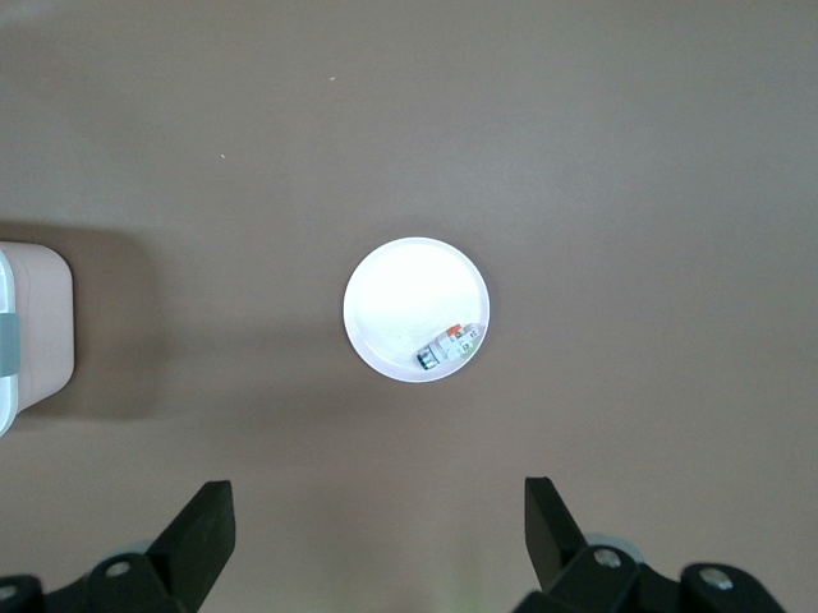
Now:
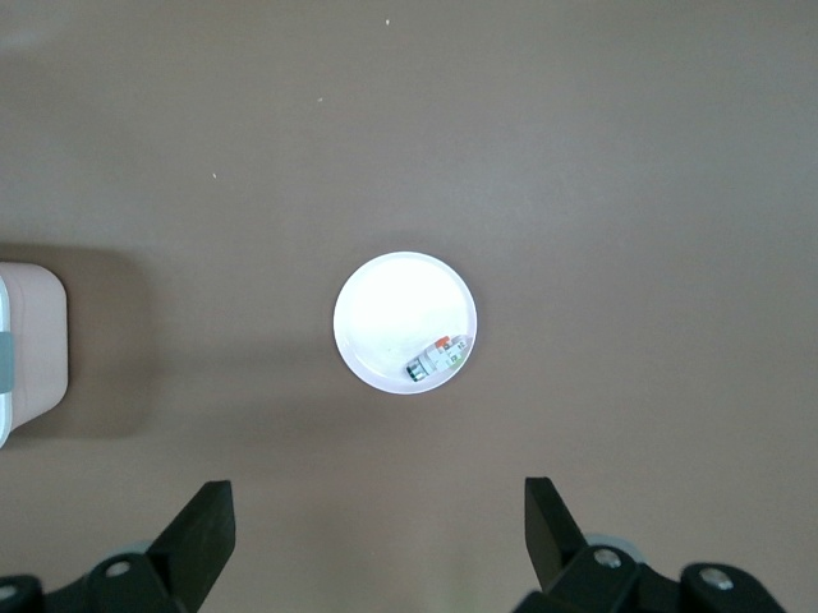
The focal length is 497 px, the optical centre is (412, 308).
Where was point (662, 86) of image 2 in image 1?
[687, 68]
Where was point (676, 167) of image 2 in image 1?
[699, 154]
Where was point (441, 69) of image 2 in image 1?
[458, 48]
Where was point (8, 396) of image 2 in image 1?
[13, 378]
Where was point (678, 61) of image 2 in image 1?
[705, 43]
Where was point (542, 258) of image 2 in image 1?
[558, 246]
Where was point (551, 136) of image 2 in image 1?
[570, 119]
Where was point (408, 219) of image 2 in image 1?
[421, 203]
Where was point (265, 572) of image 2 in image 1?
[271, 558]
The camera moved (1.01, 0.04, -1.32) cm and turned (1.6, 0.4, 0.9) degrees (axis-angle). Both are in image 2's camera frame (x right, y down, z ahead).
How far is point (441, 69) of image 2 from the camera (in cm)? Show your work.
In image 1: (458, 48)
Lens distortion: small
Without the rotation = (458, 48) rotated by (-1.6, -0.4, -0.9) degrees = (450, 65)
Shift in x = 450 - 441 = 9 px, too small to triangulate
Estimated depth ≈ 62.3 cm
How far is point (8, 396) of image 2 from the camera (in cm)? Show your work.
In image 1: (13, 378)
Lens distortion: small
Without the rotation = (13, 378) rotated by (-1.6, -0.4, -0.9) degrees = (7, 399)
Shift in y = 399 - 396 = 3 px, too small to triangulate
Estimated depth ≈ 51.9 cm
